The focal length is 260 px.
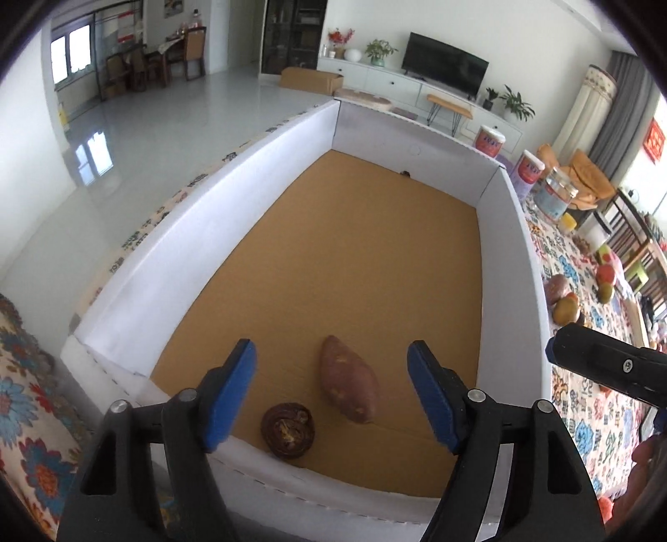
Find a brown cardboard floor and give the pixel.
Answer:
(367, 267)

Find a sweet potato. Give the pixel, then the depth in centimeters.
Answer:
(348, 380), 17.8 centimeters

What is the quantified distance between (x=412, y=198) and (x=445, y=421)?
14.17 inches

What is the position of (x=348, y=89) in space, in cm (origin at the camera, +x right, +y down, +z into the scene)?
(19.6, -203.1, 226.3)

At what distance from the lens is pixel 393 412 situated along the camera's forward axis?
19.3cm

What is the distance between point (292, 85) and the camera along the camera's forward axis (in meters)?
2.218

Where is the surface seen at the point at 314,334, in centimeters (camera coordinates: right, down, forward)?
(-1.4, 5.2, 22.6)

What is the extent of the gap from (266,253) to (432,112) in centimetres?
274.3

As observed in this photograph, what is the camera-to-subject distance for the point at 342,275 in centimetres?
26.7

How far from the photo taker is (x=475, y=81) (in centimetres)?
177.4

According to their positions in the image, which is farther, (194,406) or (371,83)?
(371,83)

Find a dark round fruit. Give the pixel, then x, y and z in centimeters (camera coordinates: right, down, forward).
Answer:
(288, 429), at (-2.9, 10.7, 15.6)

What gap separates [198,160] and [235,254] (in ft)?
4.905

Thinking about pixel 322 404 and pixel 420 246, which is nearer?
pixel 322 404

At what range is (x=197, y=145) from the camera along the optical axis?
4.786 ft

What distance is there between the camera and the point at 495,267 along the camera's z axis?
269 millimetres

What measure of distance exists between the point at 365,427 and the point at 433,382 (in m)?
0.136

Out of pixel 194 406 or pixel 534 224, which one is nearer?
pixel 194 406

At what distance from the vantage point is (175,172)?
4.173 feet

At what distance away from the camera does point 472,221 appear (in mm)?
369
